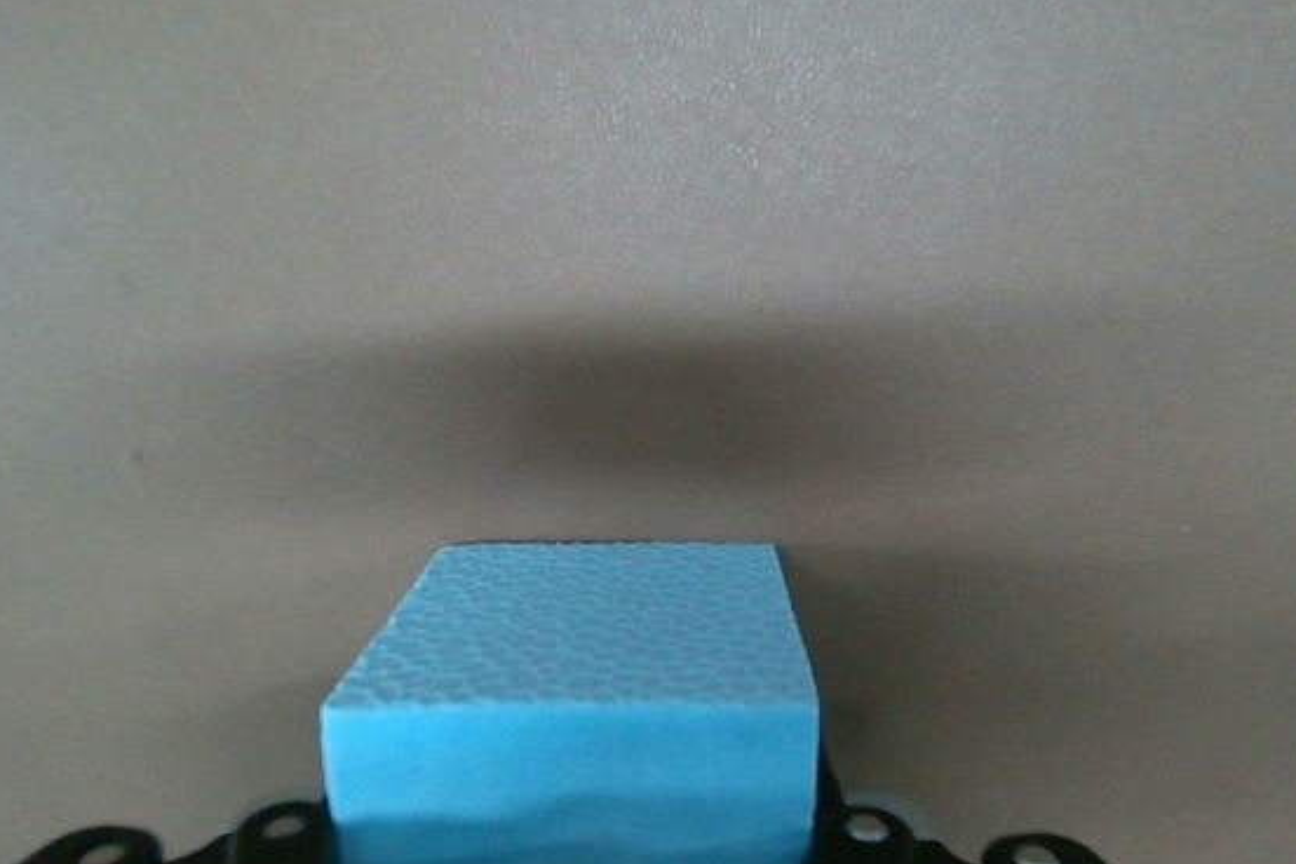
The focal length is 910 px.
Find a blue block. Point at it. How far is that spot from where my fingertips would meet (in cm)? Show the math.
Where the fingertips would meet: at (600, 739), depth ≈ 16.4 cm
Blue block: at (569, 743), depth ≈ 10.7 cm
Forward = object depth - fingertip depth = 10.7 - 16.4 = -5.7 cm
Right of the fingertips ≈ 0.0 cm
Down from the fingertips ≈ -2.1 cm
Total distance = √(forward² + right² + down²) = √((-5.7)² + 0.0² + (-2.1)²) = 6.1 cm
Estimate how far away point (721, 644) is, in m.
0.122
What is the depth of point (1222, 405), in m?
0.147
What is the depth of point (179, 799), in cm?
17.5
